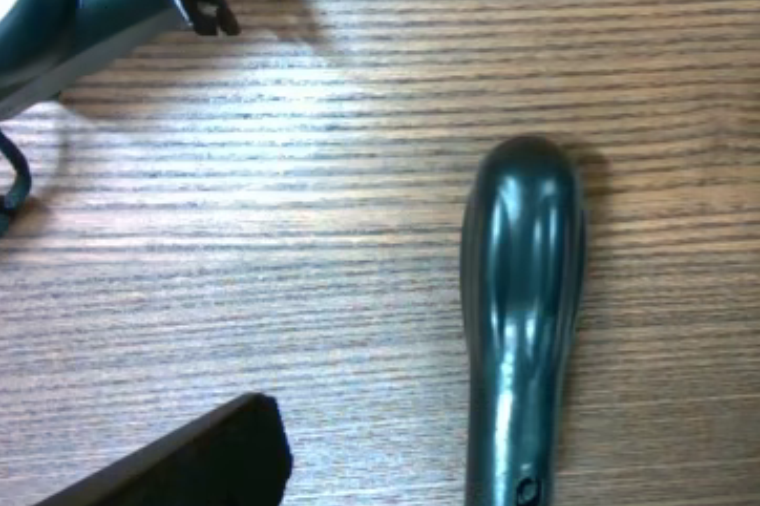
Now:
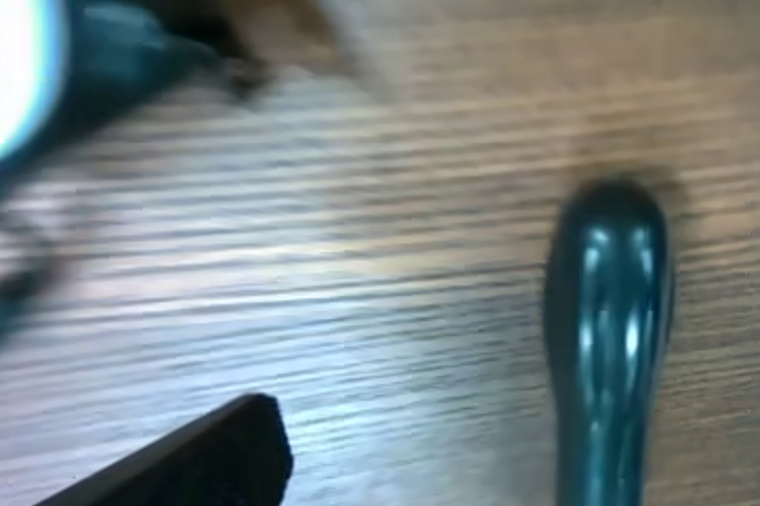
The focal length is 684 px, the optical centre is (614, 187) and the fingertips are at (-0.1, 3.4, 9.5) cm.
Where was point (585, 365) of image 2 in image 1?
[494, 318]
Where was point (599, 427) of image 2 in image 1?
[506, 380]
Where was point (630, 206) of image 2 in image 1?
[541, 158]
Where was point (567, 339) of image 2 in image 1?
[478, 289]
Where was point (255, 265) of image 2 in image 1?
[212, 209]
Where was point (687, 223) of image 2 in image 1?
[607, 198]
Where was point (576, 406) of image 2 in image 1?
[485, 359]
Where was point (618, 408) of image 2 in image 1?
[525, 360]
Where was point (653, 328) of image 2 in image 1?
[561, 280]
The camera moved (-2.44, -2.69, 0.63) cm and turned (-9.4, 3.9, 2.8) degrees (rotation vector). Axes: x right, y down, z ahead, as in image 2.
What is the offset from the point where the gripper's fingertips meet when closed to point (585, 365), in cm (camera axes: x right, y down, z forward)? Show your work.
Same point in image 1: (494, 318)
Lens distortion: small
Corrected for the turn = (494, 318) rotated by (9.4, -3.9, -2.8) degrees = (452, 212)
Disparity in y = 212 - 365 = -153 px
Pixels from centre = 212 - 187 = 25 px
Depth = (focal length * move down - pixels from centre * move ahead) / disparity = (684 * (-2.69) - 25 * 0.63) / (-153) = (-1839.96 - 15.75) / (-153) = -1855.71 / (-153) = 12.1 cm
Right of the camera = (x - centre x) * depth / focal length = (585 - 614) * 12.1 / 684 = -0.5 cm
Down from the camera = (y - centre y) * depth / focal length = (365 - 187) * 12.1 / 684 = 3.1 cm
From the fingertips = (right, down, depth) - fingertips = (-0.5, 3.1, 12.1) - (-0.1, 3.4, 9.5) = (-0.4, -0.3, 2.6) cm
Is that point where the fingertips would close? no
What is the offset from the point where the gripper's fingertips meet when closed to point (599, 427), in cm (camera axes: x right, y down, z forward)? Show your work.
Same point in image 1: (506, 380)
Lens distortion: small
Corrected for the turn = (506, 380) rotated by (9.4, -3.9, -2.8) degrees = (469, 271)
Disparity in y = 271 - 427 = -156 px
Pixels from centre = 271 - 187 = 84 px
Depth = (focal length * move down - pixels from centre * move ahead) / disparity = (684 * (-2.69) - 84 * 0.63) / (-156) = (-1839.96 - 52.92) / (-156) = -1892.88 / (-156) = 12.1 cm
Right of the camera = (x - centre x) * depth / focal length = (599 - 614) * 12.1 / 684 = -0.3 cm
Down from the camera = (y - centre y) * depth / focal length = (427 - 187) * 12.1 / 684 = 4.2 cm
From the fingertips = (right, down, depth) - fingertips = (-0.3, 4.2, 12.1) - (-0.1, 3.4, 9.5) = (-0.2, 0.8, 2.6) cm
Is that point where the fingertips would close? no
